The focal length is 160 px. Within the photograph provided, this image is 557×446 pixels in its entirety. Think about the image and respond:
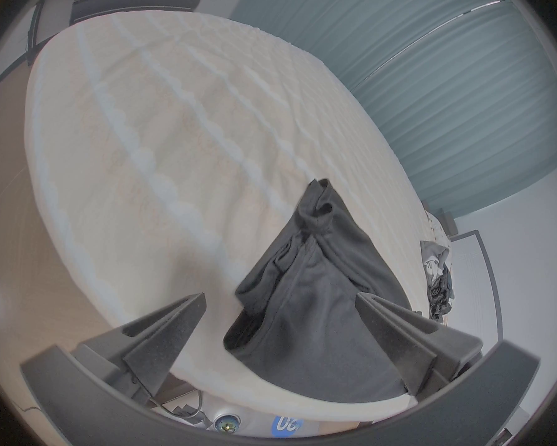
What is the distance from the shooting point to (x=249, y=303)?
0.364 ft

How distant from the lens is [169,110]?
4.55 inches

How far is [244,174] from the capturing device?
0.480ft

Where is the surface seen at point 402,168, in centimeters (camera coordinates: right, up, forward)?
(93.6, 40.1, 99.5)

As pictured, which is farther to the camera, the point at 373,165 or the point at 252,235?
the point at 373,165

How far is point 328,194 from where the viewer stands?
0.628 feet

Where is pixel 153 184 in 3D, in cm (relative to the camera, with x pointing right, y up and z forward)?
(-8.9, 2.6, 9.6)

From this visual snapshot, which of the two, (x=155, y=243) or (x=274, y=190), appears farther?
(x=274, y=190)

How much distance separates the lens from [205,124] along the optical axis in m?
0.136

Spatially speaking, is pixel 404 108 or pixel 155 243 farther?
pixel 404 108

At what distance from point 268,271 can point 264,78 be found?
320 millimetres

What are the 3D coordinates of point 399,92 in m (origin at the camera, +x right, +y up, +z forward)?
(1.045, 1.110, 0.928)

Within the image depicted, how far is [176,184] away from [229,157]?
0.188ft

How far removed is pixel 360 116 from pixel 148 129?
2.995ft

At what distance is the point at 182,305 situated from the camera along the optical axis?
67 mm

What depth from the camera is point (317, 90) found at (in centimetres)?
39.3

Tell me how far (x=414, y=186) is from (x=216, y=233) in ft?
6.543

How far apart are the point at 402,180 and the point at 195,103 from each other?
3.399ft

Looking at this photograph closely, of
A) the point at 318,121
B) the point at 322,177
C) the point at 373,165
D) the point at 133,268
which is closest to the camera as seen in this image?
the point at 133,268

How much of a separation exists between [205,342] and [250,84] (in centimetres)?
31.9

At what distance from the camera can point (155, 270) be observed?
0.276ft

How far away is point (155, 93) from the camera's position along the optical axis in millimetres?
109

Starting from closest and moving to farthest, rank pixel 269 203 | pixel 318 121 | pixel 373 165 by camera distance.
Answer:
pixel 269 203 → pixel 318 121 → pixel 373 165
